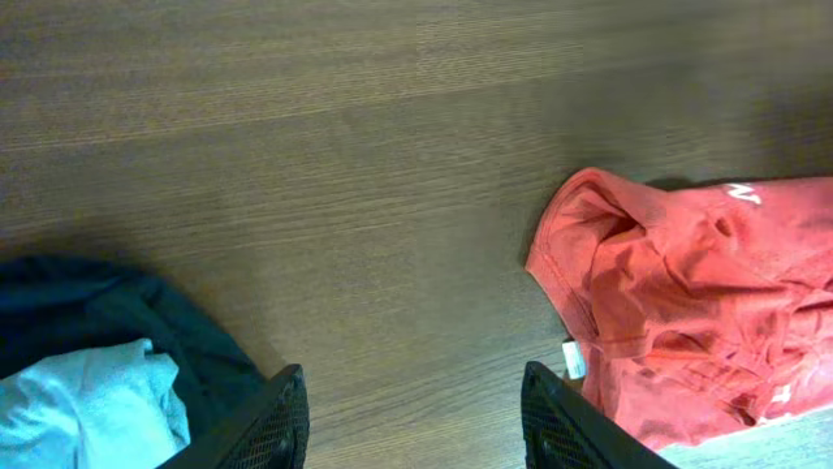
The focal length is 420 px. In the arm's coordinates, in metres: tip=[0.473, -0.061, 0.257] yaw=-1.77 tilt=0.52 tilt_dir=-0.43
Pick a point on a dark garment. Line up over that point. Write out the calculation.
Dark garment: at (80, 304)
Going straight down, the gripper lands at: (375, 291)
Gap right in the picture ≈ -0.196 m
Gap up in the picture ≈ -0.004 m
Picture right, in the arm's axes = (cos(yaw), sin(yaw)) = (cos(-1.77), sin(-1.77)) = (-0.198, -0.980)
Picture up, in the arm's axes = (-sin(yaw), cos(yaw)) = (0.980, -0.198)
Move = gap right * picture right + gap up * picture up = -0.196 * (-0.198, -0.980) + (-0.004) * (0.980, -0.198) = (0.035, 0.193) m
New position = tip + move = (0.473, -0.061) + (0.035, 0.193) = (0.508, 0.132) m
Length of the move = sqrt(0.035^2 + 0.193^2) = 0.196 m
Lined up before the move (within 0.02 m)? 0.196 >= 0.02, so no
